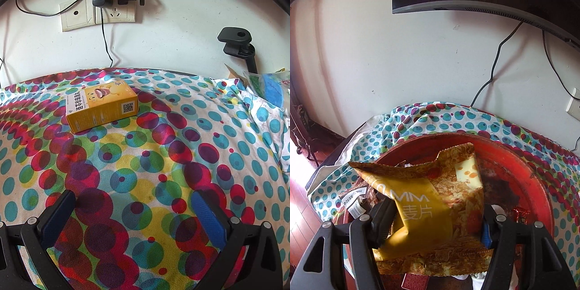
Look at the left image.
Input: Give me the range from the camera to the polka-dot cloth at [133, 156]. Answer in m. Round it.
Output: ~0.14 meters.
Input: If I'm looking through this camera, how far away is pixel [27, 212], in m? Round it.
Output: ~0.09 meters.
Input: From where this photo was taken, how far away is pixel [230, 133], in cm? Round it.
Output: ~17 centimeters.
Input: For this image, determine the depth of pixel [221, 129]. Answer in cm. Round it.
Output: ~18 centimeters.
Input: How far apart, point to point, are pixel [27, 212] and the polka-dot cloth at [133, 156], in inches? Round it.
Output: ~5 inches.
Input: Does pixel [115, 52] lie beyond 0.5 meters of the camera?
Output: No.
